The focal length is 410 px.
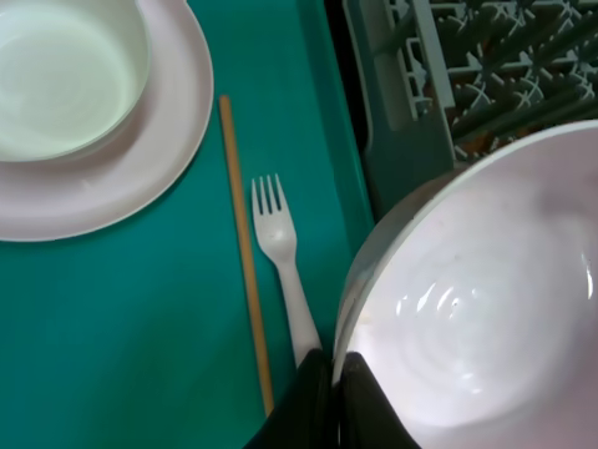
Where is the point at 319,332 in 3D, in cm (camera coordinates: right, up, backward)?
(1.4, -7.2, -26.9)

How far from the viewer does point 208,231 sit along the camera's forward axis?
0.854ft

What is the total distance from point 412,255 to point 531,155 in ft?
0.139

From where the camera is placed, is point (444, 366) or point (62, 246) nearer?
point (444, 366)

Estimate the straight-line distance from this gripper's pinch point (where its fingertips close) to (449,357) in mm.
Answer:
56

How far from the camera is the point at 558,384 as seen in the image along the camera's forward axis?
0.131 meters

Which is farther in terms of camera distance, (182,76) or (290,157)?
(290,157)

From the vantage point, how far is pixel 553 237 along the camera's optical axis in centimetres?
12.2

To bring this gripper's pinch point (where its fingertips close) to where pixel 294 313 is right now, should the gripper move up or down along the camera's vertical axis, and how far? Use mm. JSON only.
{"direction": "down", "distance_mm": 23}

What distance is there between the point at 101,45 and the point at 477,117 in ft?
0.834

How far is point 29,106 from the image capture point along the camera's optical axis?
0.795 ft

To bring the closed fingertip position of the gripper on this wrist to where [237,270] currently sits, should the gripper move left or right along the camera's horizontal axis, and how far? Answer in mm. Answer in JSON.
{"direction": "left", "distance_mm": 46}

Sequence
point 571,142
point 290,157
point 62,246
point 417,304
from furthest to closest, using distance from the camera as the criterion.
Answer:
point 290,157
point 62,246
point 417,304
point 571,142

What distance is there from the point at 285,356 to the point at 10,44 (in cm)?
24.3

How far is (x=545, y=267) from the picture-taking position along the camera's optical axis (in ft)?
0.413

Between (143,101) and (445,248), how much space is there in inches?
8.26

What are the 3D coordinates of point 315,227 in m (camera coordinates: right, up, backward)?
(0.012, -0.002, -0.276)

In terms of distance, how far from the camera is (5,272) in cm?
23.5

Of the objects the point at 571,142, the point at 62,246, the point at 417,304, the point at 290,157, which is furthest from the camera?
the point at 290,157

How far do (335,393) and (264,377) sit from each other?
19.0 centimetres

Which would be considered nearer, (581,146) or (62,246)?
(581,146)

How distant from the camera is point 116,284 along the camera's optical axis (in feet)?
0.806

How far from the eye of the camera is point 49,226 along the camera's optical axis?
23.1cm

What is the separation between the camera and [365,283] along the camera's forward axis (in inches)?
3.19

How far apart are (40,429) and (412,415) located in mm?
209

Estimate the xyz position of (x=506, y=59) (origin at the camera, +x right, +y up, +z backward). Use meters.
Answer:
(0.154, 0.123, -0.287)

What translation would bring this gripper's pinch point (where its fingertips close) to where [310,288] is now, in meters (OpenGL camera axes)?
(0.001, -0.009, -0.176)
